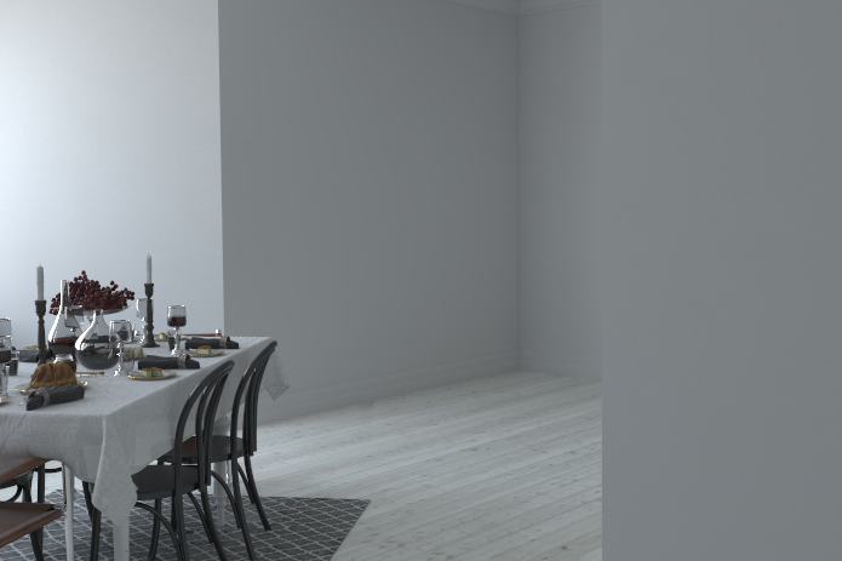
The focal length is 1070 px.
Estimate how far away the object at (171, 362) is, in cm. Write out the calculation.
Edges: (136, 362), (198, 361)
Physical span ≈ 25.2 cm
Span in the image = √((198 - 136)² + (362 - 361)²) = 62 px
Distance = focal length · physical span / span in the image = 1070 · 25.2 / 62 = 434.9 cm
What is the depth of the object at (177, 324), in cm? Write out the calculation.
Edges: (176, 304), (176, 356)
Physical span ≈ 23.1 cm
Span in the image = 356 - 304 = 52 px
Distance = focal length · physical span / span in the image = 1070 · 23.1 / 52 = 475.3 cm
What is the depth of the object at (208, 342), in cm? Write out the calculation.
Edges: (184, 342), (238, 343)
Physical span ≈ 25.1 cm
Span in the image = √((238 - 184)² + (343 - 342)²) = 54 px
Distance = focal length · physical span / span in the image = 1070 · 25.1 / 54 = 497.4 cm
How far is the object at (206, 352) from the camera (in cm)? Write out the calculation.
Edges: (182, 353), (225, 353)
Physical span ≈ 19.1 cm
Span in the image = 225 - 182 = 43 px
Distance = focal length · physical span / span in the image = 1070 · 19.1 / 43 = 475.3 cm
